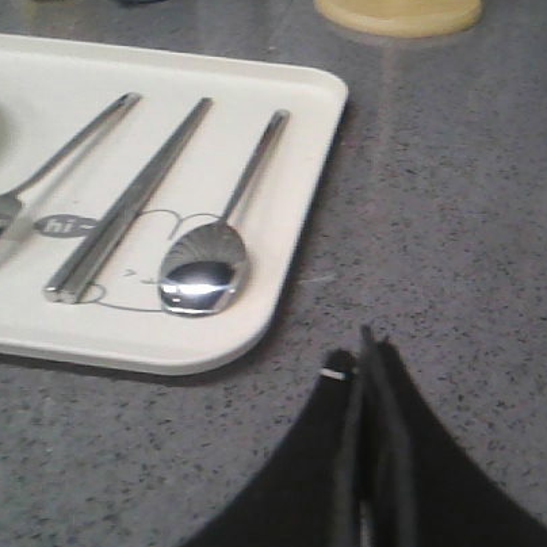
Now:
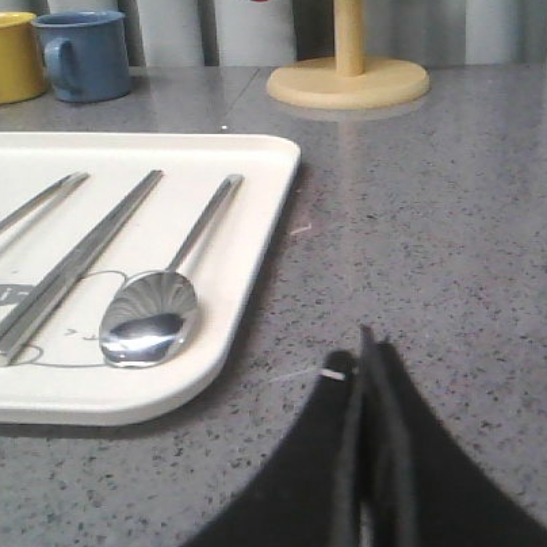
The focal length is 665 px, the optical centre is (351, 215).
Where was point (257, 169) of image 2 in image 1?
[304, 107]
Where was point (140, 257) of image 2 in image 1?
[192, 198]
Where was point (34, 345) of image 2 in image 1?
[98, 284]
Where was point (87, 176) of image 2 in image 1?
[140, 98]
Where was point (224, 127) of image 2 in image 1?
[271, 48]
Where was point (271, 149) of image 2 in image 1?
[318, 84]
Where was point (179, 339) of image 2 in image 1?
[230, 289]
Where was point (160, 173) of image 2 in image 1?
[210, 102]
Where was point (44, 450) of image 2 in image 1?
[109, 390]
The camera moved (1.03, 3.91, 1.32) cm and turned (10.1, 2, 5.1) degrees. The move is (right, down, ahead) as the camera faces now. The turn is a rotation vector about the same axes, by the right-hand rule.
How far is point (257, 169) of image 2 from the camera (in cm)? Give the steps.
Match in image 1: (304, 107)
Lens distortion: small
Without the rotation = (304, 107) rotated by (-10.1, -2, -5.1) degrees = (277, 230)
Parallax in y = 230 − 169 = 61 px
Pixels from centre = 230 − 215 = 15 px
Depth = (focal length × move down − pixels from centre × move ahead) ÷ parallax = (665 × 3.91 − 15 × 1.32) ÷ 61 = (2600.15 − 19.8) ÷ 61 = 2580.35 ÷ 61 = 42.3 cm
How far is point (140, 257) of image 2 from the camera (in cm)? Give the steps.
Match in image 1: (192, 198)
Lens distortion: small
Without the rotation = (192, 198) rotated by (-10.1, -2, -5.1) degrees = (169, 332)
Parallax in y = 332 − 257 = 75 px
Pixels from centre = 332 − 215 = 117 px
Depth = (focal length × move down − pixels from centre × move ahead) ÷ parallax = (665 × 3.91 − 117 × 1.32) ÷ 75 = (2600.15 − 154.44) ÷ 75 = 2445.71 ÷ 75 = 32.6 cm
